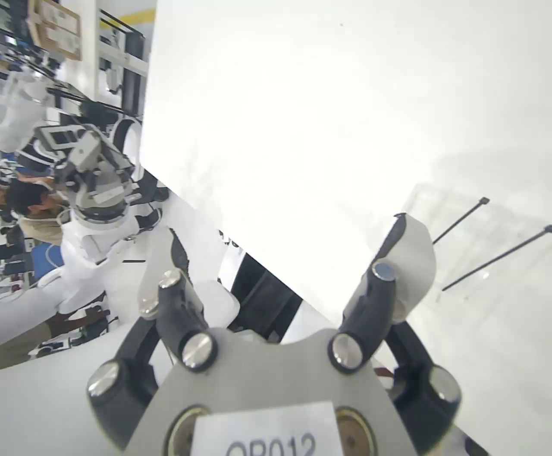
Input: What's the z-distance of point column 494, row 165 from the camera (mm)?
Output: 176 mm or so.
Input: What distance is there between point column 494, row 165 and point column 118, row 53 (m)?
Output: About 1.75 m, straight-line.
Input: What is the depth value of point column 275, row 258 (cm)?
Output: About 33 cm from the camera.
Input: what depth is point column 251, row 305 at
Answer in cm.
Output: About 86 cm.
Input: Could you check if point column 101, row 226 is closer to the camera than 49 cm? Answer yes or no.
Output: Yes
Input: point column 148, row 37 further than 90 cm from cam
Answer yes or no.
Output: Yes
